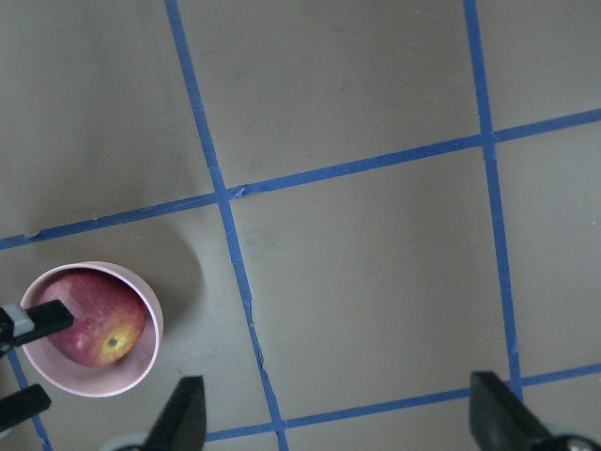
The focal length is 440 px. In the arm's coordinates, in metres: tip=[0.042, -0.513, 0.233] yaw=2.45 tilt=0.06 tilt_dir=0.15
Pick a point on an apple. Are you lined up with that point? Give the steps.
Apple: at (94, 319)
Spot straight below the gripper: (328, 251)
Gap right in the image ≈ -0.185 m
Gap up in the image ≈ -0.039 m
Image right, in the arm's axes = (cos(yaw), sin(yaw)) = (cos(2.45), sin(2.45)) = (-0.770, 0.638)
Image up, in the arm's axes = (-sin(yaw), cos(yaw)) = (-0.638, -0.770)
Move = gap right × image right + gap up × image up = -0.185 × (-0.770, 0.638) + (-0.039) × (-0.638, -0.770) = (0.167, -0.088) m
New position = tip + move = (0.042, -0.513) + (0.167, -0.088) = (0.209, -0.601) m
Distance to move = √(0.167² + (-0.088)²) = 0.189 m
Lined up (within 0.02 m)? 0.189 ≥ 0.02, so no
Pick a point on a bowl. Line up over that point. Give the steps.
Bowl: at (113, 380)
Spot straight below the gripper: (328, 251)
Gap right in the image ≈ -0.189 m
Gap up in the image ≈ -0.104 m
Image right, in the arm's axes = (cos(yaw), sin(yaw)) = (cos(2.45), sin(2.45)) = (-0.770, 0.638)
Image up, in the arm's axes = (-sin(yaw), cos(yaw)) = (-0.638, -0.770)
Move = gap right × image right + gap up × image up = -0.189 × (-0.770, 0.638) + (-0.104) × (-0.638, -0.770) = (0.212, -0.041) m
New position = tip + move = (0.042, -0.513) + (0.212, -0.041) = (0.254, -0.554) m
Distance to move = √(0.212² + (-0.041)²) = 0.216 m
Lined up before moving (within 0.02 m)? 0.216 ≥ 0.02, so no
